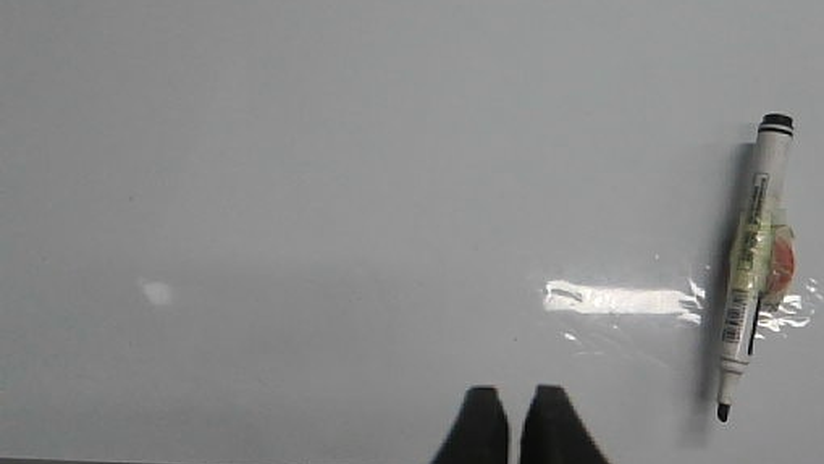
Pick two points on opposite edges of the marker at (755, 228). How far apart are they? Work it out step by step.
Real size ≈ 13.4 cm
Edges: (721, 419), (776, 113)
Size in pixels = √((776 - 721)² + (419 - 113)²) = 311 px
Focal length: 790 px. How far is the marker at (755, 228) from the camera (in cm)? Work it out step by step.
Depth = focal length × real size / size in pixels = 790 × 13.4 / 311 = 34.0 cm
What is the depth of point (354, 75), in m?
0.37
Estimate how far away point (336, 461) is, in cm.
35.9
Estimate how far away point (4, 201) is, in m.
0.36
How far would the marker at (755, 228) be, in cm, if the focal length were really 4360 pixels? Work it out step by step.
Depth = focal length × real size / size in pixels = 4360 × 13.4 / 311 = 187.9 cm
